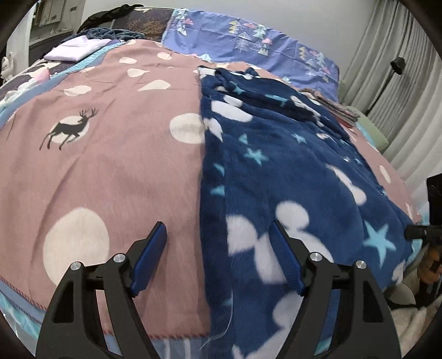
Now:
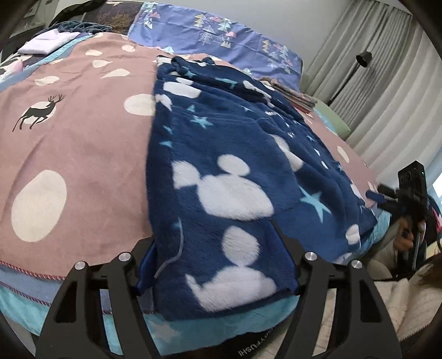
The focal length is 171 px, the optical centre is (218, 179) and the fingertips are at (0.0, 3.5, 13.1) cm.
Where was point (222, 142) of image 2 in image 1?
[279, 183]
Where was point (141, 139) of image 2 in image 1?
[191, 175]
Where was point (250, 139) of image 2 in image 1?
[310, 176]
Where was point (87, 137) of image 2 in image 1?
[127, 166]
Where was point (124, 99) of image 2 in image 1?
[167, 119]
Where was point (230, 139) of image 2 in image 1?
[288, 179]
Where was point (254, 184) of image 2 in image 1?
[314, 237]
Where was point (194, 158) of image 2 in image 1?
[250, 209]
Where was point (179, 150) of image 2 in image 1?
[233, 198]
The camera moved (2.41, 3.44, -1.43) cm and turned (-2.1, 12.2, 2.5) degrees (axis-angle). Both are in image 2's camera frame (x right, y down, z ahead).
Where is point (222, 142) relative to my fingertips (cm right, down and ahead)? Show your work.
Match in image 1: (279, 183)
Lens distortion: small
Without the rotation = (279, 183) rotated by (2.1, -12.2, -2.5) degrees = (240, 175)
Disparity in y = 175 - 142 = 33 px
Pixels from centre = 175 - 179 = -4 px
Depth = (focal length · move down - pixels from centre · move ahead) / disparity = (171 · 3.44 - (-4) · (-1.43)) / 33 = (588.24 - 5.72) / 33 = 582.52 / 33 = 17.7 cm
Right of the camera = (x - centre x) · depth / focal length = (222 - 218) · 17.7 / 171 = 0.4 cm
Down from the camera = (y - centre y) · depth / focal length = (142 - 179) · 17.7 / 171 = -3.8 cm
From the fingertips = (right, down, depth) - fingertips = (0.4, -3.8, 17.7) - (0.0, 3.5, 13.1) = (0.4, -7.3, 4.6) cm
Would the fingertips close on that exact spot? no
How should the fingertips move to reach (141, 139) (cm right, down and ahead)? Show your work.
Match in image 1: (191, 175)
Lens distortion: too large to triangulate
Estimated depth ≈ 16.6 cm
Right of the camera ≈ -8.4 cm
Down from the camera ≈ -4.4 cm
From the fingertips = (right, down, depth) - fingertips = (-8.4, -4.4, 16.6) - (0.0, 3.5, 13.1) = (-8.4, -7.9, 3.5) cm
Would the fingertips close on that exact spot? no
